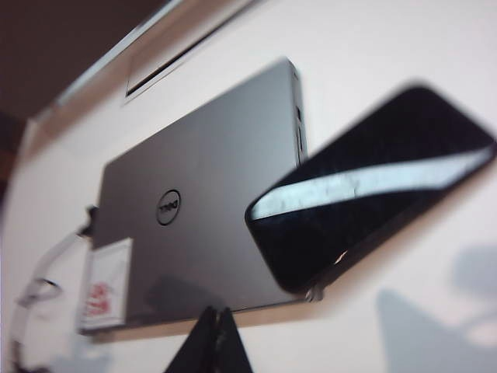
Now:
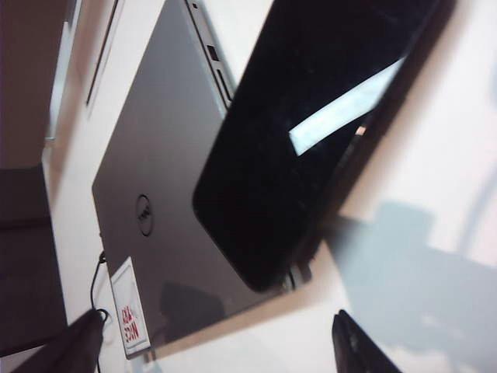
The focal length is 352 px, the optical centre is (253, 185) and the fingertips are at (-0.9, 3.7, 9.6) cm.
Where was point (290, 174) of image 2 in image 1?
[346, 216]
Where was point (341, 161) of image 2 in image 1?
[392, 218]
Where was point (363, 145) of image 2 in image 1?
[408, 214]
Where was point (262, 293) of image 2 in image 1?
[290, 294]
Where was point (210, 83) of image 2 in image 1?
[293, 134]
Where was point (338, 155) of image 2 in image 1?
[391, 215]
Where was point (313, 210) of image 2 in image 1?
[357, 245]
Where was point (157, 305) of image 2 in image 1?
[146, 289]
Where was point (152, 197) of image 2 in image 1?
[186, 196]
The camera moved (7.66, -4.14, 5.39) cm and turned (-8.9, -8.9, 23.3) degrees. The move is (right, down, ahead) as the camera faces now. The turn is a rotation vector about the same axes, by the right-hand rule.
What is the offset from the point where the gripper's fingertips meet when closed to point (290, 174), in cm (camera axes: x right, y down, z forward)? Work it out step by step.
Match in image 1: (346, 216)
Lens distortion: small
Corrected for the turn = (346, 216) rotated by (8.9, 8.9, -23.3) degrees = (401, 109)
Disparity in x = 401 - 290 = 111 px
Pixels from centre = 401 - 253 = 148 px
Depth = (focal length * move right - pixels from centre * move ahead) / disparity = (352 * 7.66 - 148 * 5.39) / 111 = (2696.32 - 797.72) / 111 = 1898.6 / 111 = 17.1 cm
Right of the camera = (x - centre x) * depth / focal length = (290 - 253) * 17.1 / 352 = 1.8 cm
Down from the camera = (y - centre y) * depth / focal length = (174 - 185) * 17.1 / 352 = -0.5 cm
From the fingertips = (right, down, depth) - fingertips = (1.8, -0.5, 17.1) - (-0.9, 3.7, 9.6) = (2.7, -4.2, 7.5) cm
Would closing now pinch that exact spot? no
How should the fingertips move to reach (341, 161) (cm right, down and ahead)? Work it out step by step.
Match in image 1: (392, 218)
Lens distortion: small
Corrected for the turn = (392, 218) rotated by (8.9, 8.9, -23.3) degrees = (451, 90)
Disparity in x = 451 - 341 = 110 px
Pixels from centre = 451 - 253 = 198 px
Depth = (focal length * move right - pixels from centre * move ahead) / disparity = (352 * 7.66 - 198 * 5.39) / 110 = (2696.32 - 1067.22) / 110 = 1629.1 / 110 = 14.8 cm
Right of the camera = (x - centre x) * depth / focal length = (341 - 253) * 14.8 / 352 = 3.7 cm
Down from the camera = (y - centre y) * depth / focal length = (161 - 185) * 14.8 / 352 = -1.0 cm
From the fingertips = (right, down, depth) - fingertips = (3.7, -1.0, 14.8) - (-0.9, 3.7, 9.6) = (4.6, -4.7, 5.2) cm
Would closing now pinch that exact spot? no
